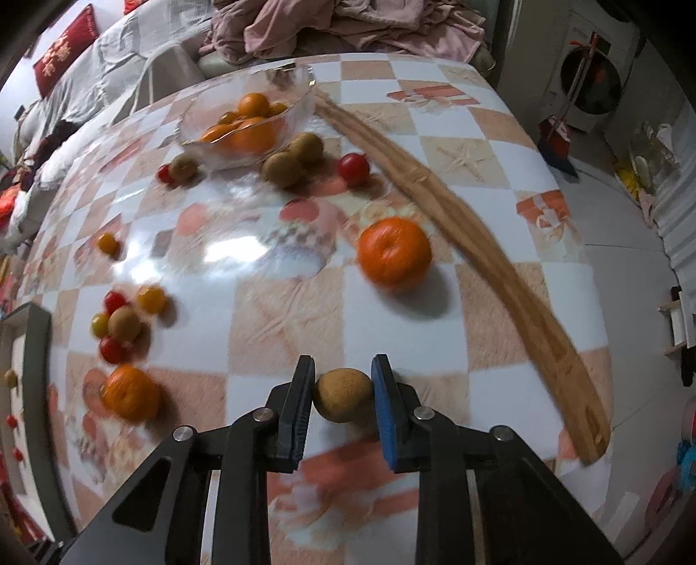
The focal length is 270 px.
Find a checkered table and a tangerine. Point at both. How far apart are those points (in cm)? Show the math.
Checkered table: at (305, 313), depth: about 14.7 cm
Tangerine: at (394, 253), depth: about 12.2 cm
Gap in the image plane: about 5.4 cm
Depth gap = 14.7 - 12.2 = 2.5 cm
Total distance = sqrt(gap in the image plane^2 + depth gap^2) = sqrt(5.4^2 + 2.5^2) = 6.0 cm
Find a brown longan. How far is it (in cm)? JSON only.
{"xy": [342, 394], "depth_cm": 10.2}
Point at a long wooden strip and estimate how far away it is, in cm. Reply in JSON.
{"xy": [479, 244], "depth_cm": 14.1}
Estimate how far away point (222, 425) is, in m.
0.127
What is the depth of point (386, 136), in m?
0.184
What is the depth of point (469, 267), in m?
0.149
